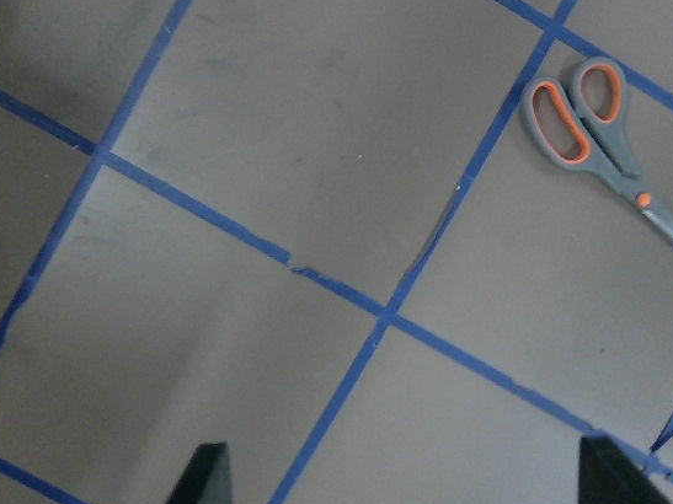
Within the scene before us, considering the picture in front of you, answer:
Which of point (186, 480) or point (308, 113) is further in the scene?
point (308, 113)

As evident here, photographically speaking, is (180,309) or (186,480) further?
(180,309)

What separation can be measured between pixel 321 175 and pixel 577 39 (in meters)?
0.210

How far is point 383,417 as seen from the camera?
1.424ft

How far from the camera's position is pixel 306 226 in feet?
1.377

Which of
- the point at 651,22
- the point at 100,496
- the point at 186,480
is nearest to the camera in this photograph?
the point at 186,480

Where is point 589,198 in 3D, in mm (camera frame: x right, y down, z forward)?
(188, -40, 417)

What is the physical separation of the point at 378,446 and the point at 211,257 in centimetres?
19.0

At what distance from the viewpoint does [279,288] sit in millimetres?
424

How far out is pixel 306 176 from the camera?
416mm

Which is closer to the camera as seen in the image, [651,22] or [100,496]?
[651,22]

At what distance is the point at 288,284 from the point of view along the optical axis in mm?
424

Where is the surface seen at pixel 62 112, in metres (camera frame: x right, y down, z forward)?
(-0.194, -0.099, 0.411)

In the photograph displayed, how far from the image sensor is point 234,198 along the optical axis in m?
0.418

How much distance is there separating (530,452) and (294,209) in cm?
25.9

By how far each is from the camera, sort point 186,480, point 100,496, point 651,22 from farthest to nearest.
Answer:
point 100,496 > point 651,22 > point 186,480

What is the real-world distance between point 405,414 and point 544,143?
0.225 metres

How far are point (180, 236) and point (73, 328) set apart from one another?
0.104 m

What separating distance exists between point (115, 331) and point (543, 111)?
1.155ft

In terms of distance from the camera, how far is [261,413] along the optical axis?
0.434 metres

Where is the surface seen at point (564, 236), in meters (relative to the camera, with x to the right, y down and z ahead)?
(0.169, -0.011, 0.420)

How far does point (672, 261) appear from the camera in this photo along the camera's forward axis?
1.382 ft

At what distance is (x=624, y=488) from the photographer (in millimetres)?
118
